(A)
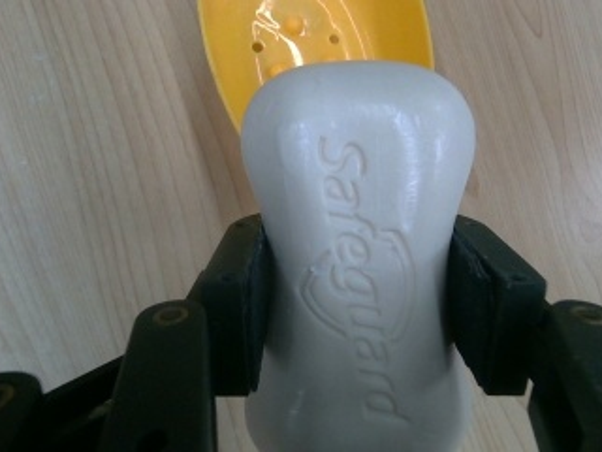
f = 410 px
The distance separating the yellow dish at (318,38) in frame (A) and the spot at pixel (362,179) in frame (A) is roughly 139 mm.
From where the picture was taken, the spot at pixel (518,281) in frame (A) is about 65 mm away.
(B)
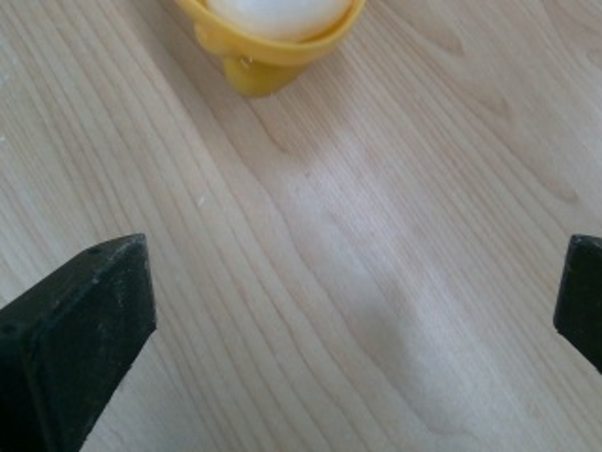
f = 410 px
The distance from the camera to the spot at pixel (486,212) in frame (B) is 169 mm.
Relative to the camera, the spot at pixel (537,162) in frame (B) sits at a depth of 174 mm.
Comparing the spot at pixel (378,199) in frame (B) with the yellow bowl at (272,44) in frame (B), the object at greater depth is the spot at pixel (378,199) in frame (B).
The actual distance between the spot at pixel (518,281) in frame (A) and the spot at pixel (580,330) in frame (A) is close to 11 mm.
